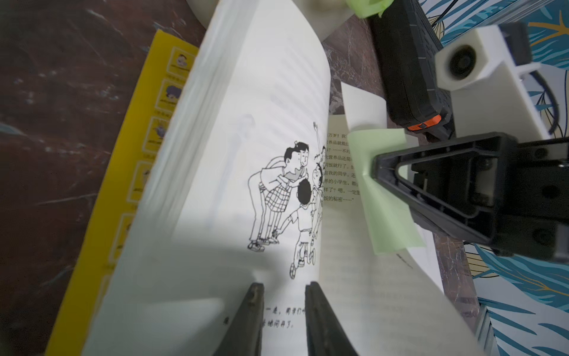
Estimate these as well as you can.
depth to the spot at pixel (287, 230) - 4.1in.
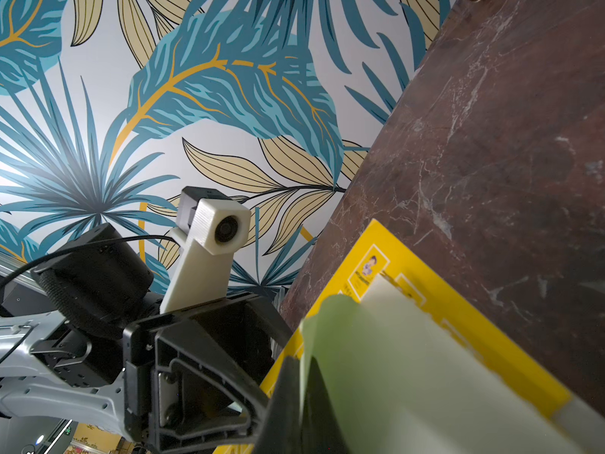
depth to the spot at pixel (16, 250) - 24.5in.
